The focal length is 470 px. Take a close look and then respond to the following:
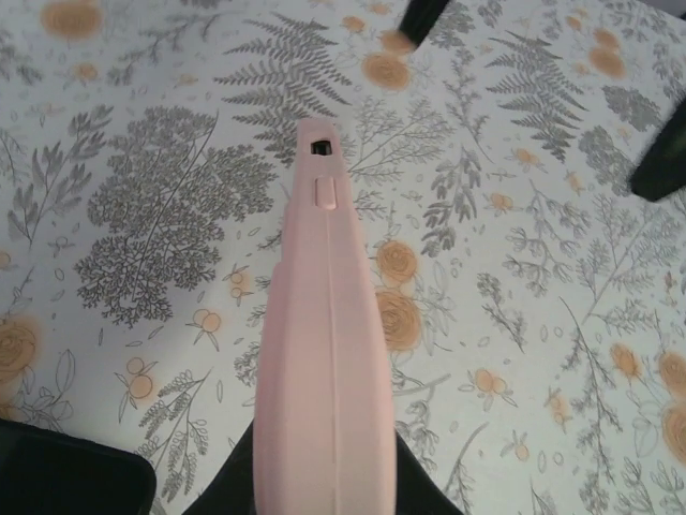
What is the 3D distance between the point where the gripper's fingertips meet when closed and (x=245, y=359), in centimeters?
15.8

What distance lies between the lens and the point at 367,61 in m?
0.381

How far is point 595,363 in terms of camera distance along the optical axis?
0.308 m

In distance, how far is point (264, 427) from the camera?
0.064 metres

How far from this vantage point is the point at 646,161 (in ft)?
0.534

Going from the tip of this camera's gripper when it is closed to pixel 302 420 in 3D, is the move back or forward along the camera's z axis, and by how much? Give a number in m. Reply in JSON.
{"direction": "back", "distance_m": 0.033}

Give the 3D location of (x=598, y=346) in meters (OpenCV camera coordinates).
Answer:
(0.167, 0.058, 0.315)

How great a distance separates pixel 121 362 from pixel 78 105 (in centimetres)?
17.3

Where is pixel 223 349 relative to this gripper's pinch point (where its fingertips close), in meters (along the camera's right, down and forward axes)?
(-0.059, 0.015, 0.149)

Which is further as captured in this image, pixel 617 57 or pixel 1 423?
pixel 617 57

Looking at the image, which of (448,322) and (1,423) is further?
(448,322)

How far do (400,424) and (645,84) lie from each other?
0.441 metres

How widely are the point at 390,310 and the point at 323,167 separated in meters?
0.193

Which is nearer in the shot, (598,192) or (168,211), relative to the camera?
(168,211)

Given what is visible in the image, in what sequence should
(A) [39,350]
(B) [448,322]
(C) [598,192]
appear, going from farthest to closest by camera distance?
(C) [598,192] → (B) [448,322] → (A) [39,350]

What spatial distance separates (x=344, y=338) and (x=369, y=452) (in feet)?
0.052

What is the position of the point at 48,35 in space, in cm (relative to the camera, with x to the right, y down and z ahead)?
(-20.4, -15.3, 30.4)

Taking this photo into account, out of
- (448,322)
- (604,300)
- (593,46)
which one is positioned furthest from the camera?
(593,46)

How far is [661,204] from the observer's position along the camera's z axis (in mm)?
400

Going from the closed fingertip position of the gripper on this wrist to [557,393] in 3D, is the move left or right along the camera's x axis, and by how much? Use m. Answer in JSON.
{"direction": "right", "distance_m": 0.135}

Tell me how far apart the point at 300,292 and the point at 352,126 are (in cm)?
29.0

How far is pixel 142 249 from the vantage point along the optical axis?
0.256 meters

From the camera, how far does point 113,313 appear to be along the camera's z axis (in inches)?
9.25

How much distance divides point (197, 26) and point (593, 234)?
0.340 m

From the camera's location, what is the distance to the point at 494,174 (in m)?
0.361

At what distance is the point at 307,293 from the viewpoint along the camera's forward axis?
73 mm

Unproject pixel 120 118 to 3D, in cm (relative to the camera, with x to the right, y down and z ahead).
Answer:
(-14.5, -9.0, 29.0)
